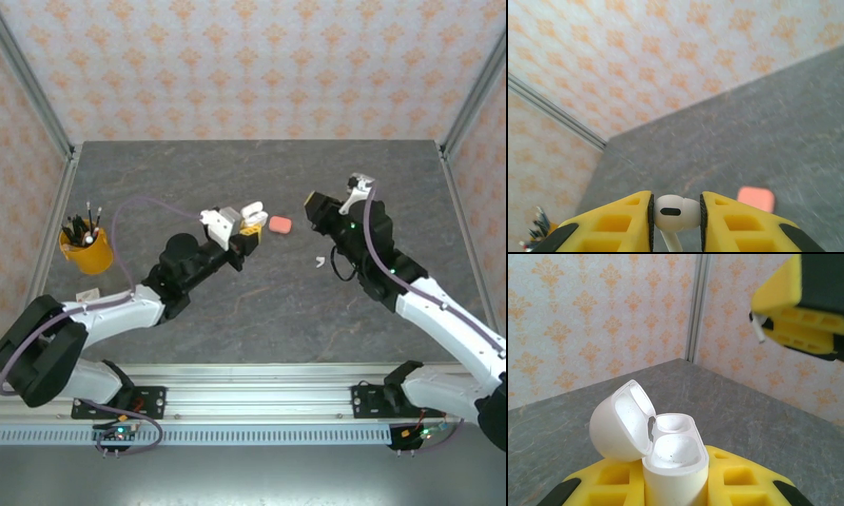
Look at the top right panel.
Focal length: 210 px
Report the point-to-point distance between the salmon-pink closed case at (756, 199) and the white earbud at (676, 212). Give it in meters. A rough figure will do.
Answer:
0.29
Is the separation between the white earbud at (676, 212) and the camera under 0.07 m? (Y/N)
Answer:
N
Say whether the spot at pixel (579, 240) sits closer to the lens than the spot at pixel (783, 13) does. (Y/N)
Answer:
Y
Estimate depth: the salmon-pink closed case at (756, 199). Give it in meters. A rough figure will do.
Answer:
0.33
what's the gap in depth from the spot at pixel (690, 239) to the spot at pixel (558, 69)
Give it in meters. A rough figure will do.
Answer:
0.26
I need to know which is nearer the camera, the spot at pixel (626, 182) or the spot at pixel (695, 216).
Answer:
spot at pixel (695, 216)
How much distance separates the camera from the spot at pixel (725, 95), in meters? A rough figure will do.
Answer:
0.58
